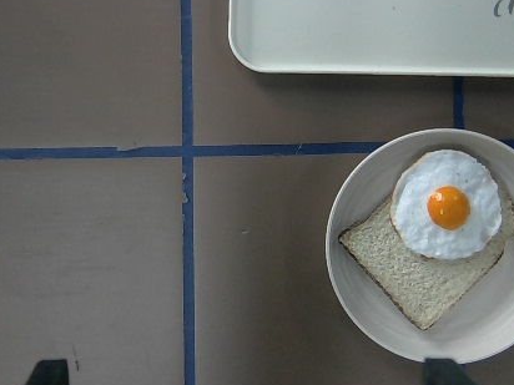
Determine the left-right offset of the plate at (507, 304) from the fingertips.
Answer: right by 25.4 centimetres
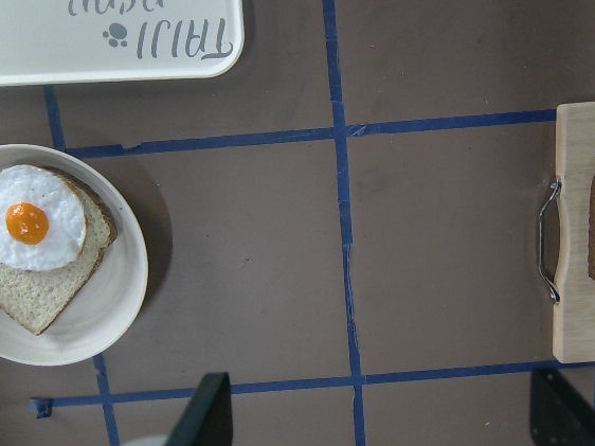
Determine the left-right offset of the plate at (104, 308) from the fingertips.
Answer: left by 23.1 centimetres
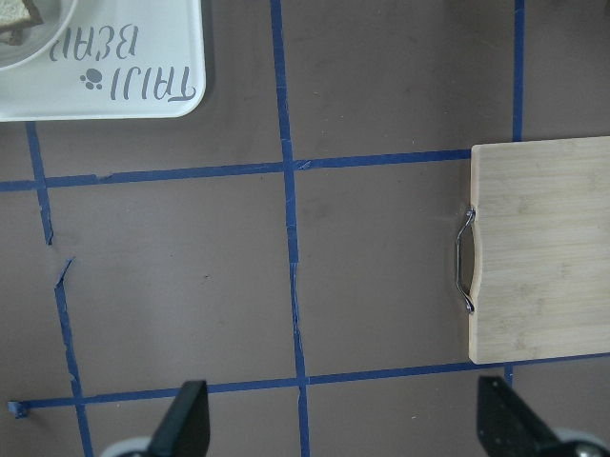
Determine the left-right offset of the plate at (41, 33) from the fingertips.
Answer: left by 25.9 centimetres
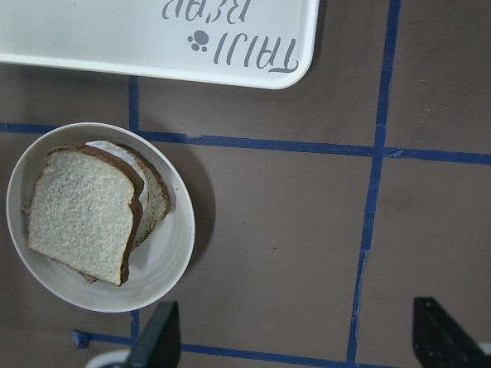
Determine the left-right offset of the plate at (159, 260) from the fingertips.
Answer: left by 12.6 centimetres
